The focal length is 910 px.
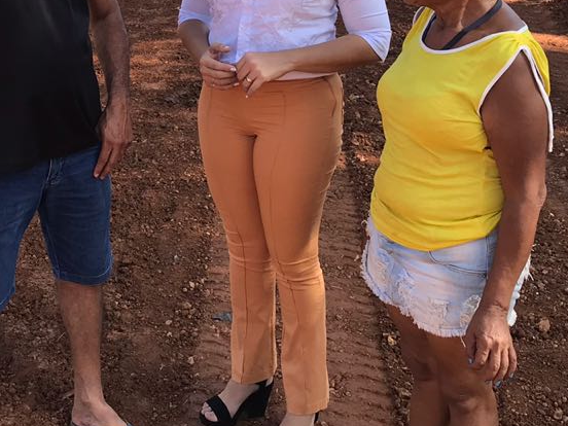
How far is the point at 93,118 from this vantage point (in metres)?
2.57

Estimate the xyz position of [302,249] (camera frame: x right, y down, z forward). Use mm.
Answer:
(46, 101, 2665)

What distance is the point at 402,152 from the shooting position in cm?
224

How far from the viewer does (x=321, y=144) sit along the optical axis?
255cm

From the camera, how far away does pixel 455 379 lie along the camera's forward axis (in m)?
2.35

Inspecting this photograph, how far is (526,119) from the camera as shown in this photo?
2.01m

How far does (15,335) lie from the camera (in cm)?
337

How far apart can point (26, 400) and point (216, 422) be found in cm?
64

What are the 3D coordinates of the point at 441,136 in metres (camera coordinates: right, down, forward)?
(0.35, -0.18, 2.11)

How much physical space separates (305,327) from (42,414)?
932 mm

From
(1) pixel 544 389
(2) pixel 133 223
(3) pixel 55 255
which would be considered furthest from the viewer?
(2) pixel 133 223

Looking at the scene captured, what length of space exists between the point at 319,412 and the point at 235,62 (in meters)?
1.17

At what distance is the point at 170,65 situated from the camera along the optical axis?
6305 mm

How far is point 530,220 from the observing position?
2099 mm

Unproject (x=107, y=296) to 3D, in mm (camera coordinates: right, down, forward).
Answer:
(-712, 339, 3672)

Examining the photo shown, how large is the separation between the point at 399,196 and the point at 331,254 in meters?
1.89

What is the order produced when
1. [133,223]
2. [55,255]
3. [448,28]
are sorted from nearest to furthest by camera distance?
[448,28] → [55,255] → [133,223]

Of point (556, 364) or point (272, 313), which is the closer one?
point (272, 313)

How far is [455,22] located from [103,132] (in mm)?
1056

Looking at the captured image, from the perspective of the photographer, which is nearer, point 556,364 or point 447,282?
point 447,282

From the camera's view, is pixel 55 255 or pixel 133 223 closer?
pixel 55 255

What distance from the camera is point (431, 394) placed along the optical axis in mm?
2558

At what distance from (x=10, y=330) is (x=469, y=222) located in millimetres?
1938
